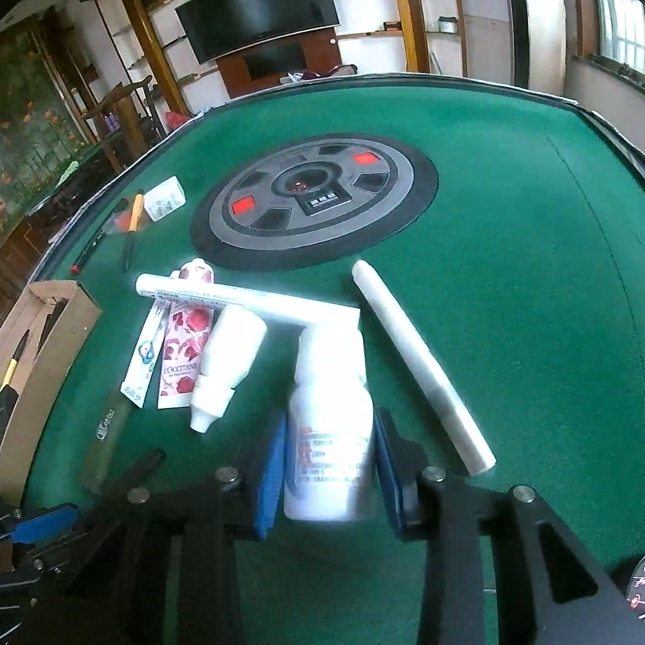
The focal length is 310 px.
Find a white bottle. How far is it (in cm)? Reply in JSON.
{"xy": [328, 484], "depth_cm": 9.1}
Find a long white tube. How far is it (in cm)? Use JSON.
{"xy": [430, 377], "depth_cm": 12.1}
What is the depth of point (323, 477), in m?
0.09
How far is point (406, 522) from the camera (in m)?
0.07
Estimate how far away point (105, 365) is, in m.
0.18
